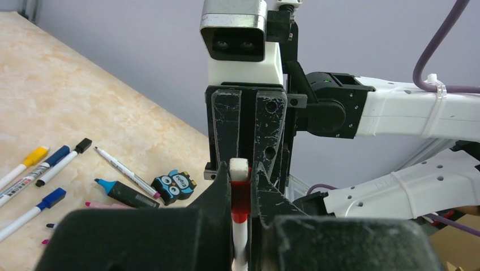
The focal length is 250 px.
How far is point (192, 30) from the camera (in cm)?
57.9
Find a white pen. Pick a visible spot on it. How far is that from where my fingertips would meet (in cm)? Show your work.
Where the fingertips would meet: pixel (243, 167), depth ≈ 14.9 cm
White pen: pixel (124, 170), depth ≈ 39.5 cm
Ahead = object depth − fingertip depth = 39.5 − 14.9 = 24.6 cm
Right of the fingertips ≈ -19.4 cm
Down from the fingertips ≈ 3.8 cm
Distance = √(ahead² + right² + down²) = √(24.6² + (-19.4)² + 3.8²) = 31.6 cm
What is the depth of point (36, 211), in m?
0.280
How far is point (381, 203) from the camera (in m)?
0.326
